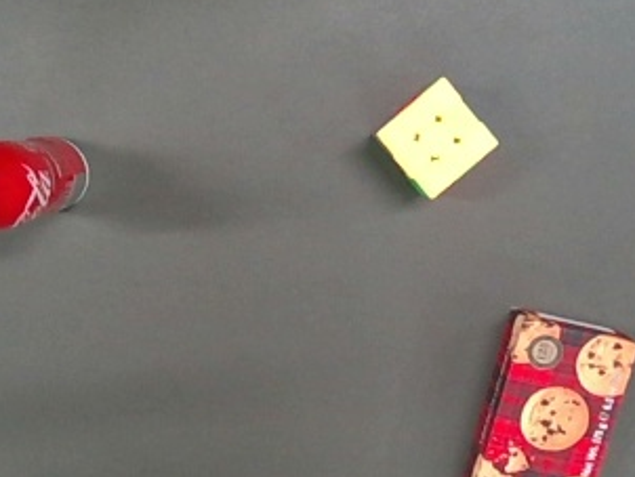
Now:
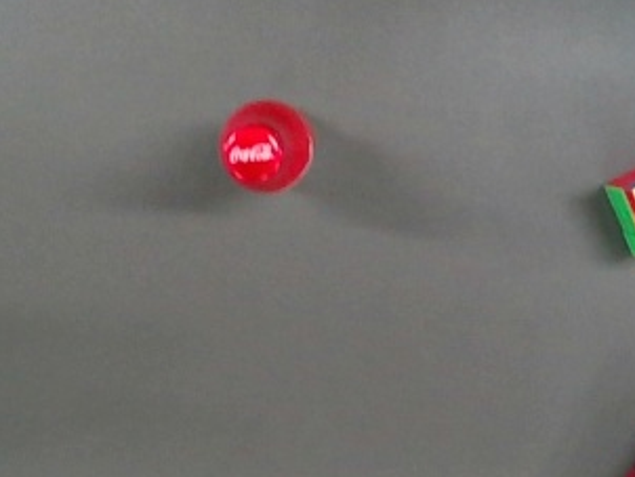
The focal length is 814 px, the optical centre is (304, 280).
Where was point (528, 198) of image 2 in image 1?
[304, 165]
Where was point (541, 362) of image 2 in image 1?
[364, 317]
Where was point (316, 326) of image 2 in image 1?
[140, 336]
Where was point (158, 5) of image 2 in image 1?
out of view
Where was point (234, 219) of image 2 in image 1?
[35, 255]
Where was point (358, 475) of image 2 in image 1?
[223, 467]
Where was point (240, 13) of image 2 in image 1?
out of view
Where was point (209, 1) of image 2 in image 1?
out of view
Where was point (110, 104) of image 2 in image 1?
out of view
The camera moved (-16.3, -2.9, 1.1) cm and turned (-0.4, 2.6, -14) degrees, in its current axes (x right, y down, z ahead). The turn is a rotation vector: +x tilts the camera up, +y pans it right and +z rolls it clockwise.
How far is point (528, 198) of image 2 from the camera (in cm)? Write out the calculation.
Same point in image 1: (304, 165)
Lens distortion: small
Without the rotation = (304, 165) rotated by (0.4, -2.6, 14) degrees = (296, 158)
Shift in x = 296 − 528 = -232 px
Pixels from centre = 296 − 304 = -8 px
Depth = (focal length × move right − pixels from centre × move ahead) / shift = (814 × (-16.3) − (-8) × 1.1) / (-232) = (-13268.2 − (-8.8)) / (-232) = -13259.4 / (-232) = 57.2 cm
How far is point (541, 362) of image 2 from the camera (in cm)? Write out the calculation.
Same point in image 1: (364, 317)
Lens distortion: small
Without the rotation = (364, 317) rotated by (0.4, -2.6, 14) degrees = (317, 320)
Shift in x = 317 − 541 = -224 px
Pixels from centre = 317 − 304 = 13 px
Depth = (focal length × move right − pixels from centre × move ahead) / shift = (814 × (-16.3) − 13 × 1.1) / (-224) = (-13268.2 − 14.3) / (-224) = -13282.5 / (-224) = 59.3 cm
